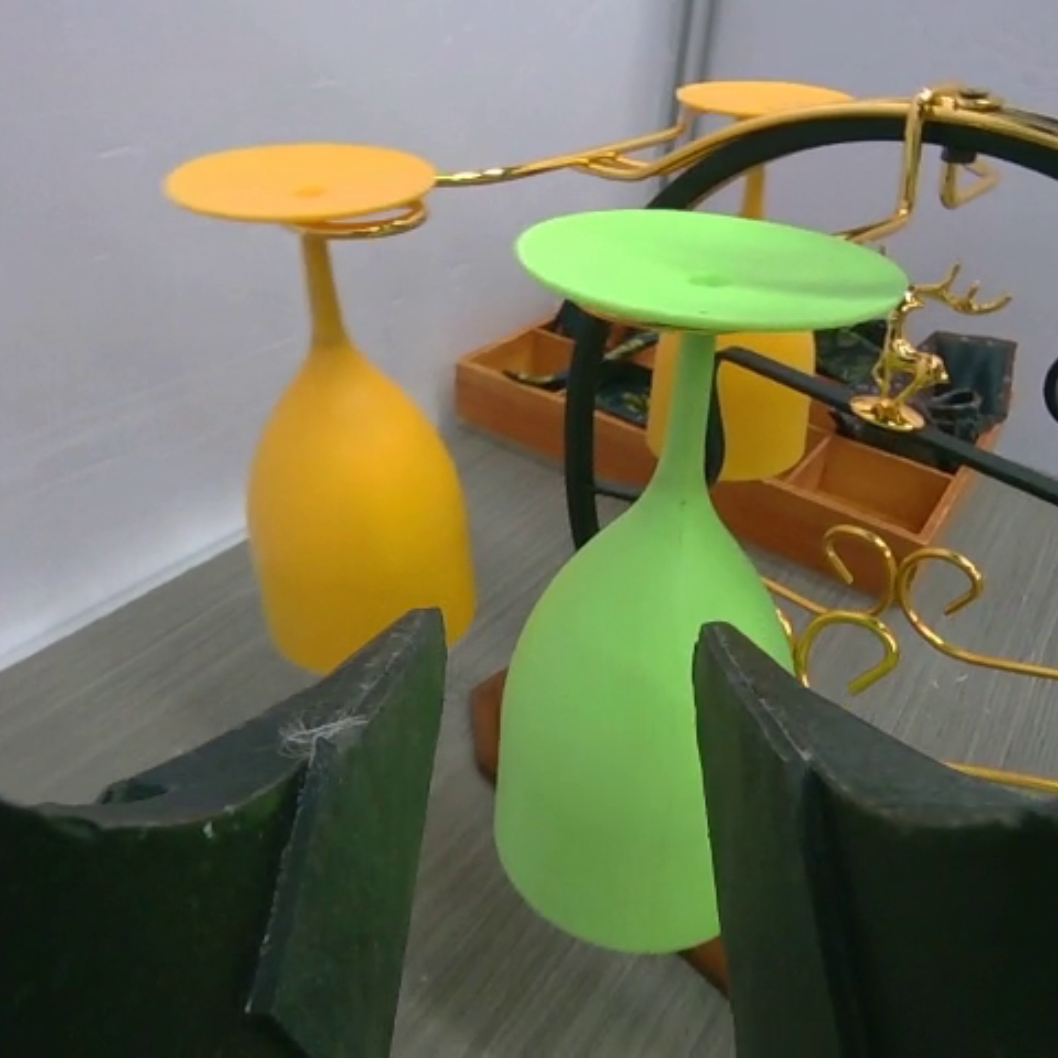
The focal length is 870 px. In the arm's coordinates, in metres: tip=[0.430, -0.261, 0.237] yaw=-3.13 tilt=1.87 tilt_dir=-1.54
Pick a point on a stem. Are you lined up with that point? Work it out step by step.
Stem: at (679, 474)
Spot straight below the gripper: below the image
Offset right in the image: about 0.025 m
Offset up in the image: about 0.054 m
Image right, in the arm's axes = (cos(yaw), sin(yaw)) = (cos(-3.13), sin(-3.13)) = (-1.000, -0.012)
Image up, in the arm's axes = (-sin(yaw), cos(yaw)) = (0.012, -1.000)
Move = offset right * image right + offset up * image up = 0.025 * (-1.000, -0.012) + 0.054 * (0.012, -1.000) = (-0.024, -0.054) m
Target = tip + move = (0.430, -0.261) + (-0.024, -0.054) = (0.406, -0.315) m
Distance to move = sqrt((-0.024)^2 + (-0.054)^2) = 0.059 m
Lined up (within 0.02 m)? 0.059 >= 0.02, so no
